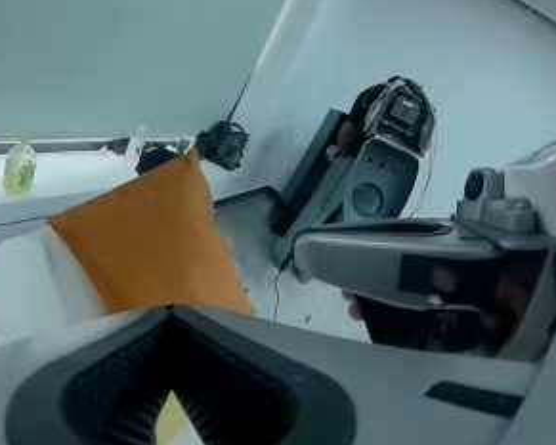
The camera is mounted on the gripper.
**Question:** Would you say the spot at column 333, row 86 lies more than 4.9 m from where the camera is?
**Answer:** no

